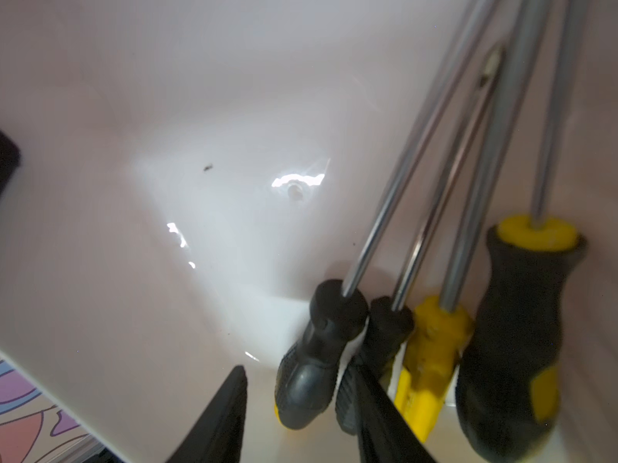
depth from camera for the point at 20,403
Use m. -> roughly 0.407 metres
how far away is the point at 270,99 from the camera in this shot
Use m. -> roughly 0.077 metres
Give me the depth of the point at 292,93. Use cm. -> roughly 7.4 centimetres
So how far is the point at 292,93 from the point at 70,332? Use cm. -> roughly 10.7 centimetres
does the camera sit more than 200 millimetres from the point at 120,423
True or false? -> false
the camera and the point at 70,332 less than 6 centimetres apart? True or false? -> false
